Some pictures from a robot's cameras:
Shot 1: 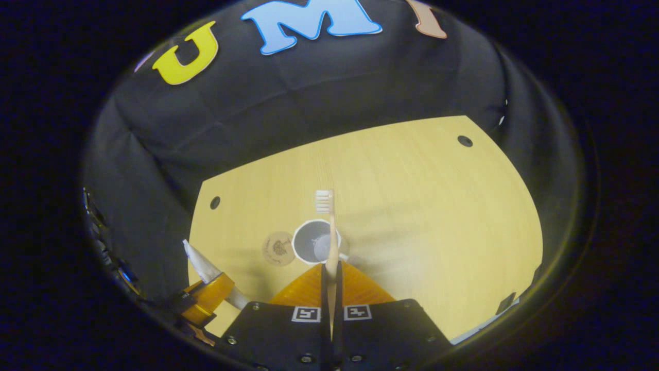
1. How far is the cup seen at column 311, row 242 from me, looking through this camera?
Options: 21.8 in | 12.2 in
12.2 in
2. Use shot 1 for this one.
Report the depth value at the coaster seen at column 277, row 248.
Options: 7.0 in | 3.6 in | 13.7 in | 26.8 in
13.7 in
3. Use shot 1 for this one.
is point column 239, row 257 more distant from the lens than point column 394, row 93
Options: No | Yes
No
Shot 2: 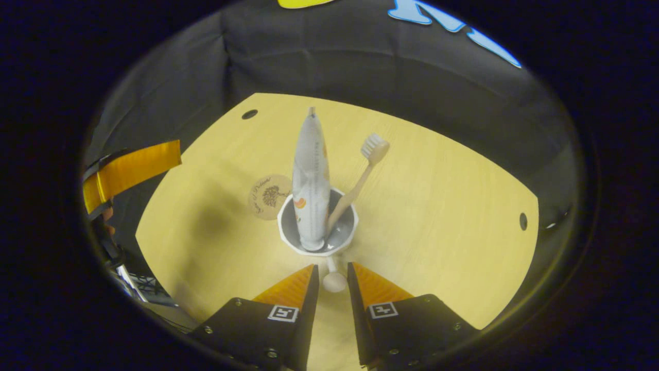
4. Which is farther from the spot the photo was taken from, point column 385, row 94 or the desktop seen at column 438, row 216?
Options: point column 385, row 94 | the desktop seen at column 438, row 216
point column 385, row 94
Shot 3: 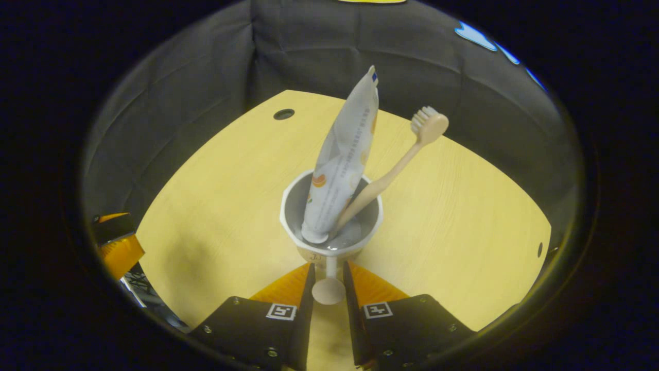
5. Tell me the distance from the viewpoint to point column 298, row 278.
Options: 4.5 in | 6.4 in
4.5 in
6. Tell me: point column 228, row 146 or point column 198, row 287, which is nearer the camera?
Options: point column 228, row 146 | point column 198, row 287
point column 198, row 287
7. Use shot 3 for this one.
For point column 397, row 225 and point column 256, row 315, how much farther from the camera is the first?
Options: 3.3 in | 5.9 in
5.9 in
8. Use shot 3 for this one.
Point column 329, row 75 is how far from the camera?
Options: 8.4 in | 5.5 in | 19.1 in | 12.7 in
19.1 in
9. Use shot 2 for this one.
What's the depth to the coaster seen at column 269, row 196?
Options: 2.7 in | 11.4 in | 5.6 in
11.4 in
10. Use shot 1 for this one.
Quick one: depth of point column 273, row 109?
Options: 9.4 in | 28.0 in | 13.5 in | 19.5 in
19.5 in
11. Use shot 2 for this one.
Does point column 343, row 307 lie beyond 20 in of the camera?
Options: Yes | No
No
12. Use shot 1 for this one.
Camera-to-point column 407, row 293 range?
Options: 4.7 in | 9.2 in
9.2 in
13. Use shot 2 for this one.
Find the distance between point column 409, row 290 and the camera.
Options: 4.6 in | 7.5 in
7.5 in
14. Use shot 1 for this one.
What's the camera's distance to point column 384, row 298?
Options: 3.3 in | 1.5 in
3.3 in
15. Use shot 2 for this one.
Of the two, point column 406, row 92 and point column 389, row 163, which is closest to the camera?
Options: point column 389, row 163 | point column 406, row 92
point column 389, row 163
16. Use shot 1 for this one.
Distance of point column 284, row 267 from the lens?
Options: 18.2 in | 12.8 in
12.8 in
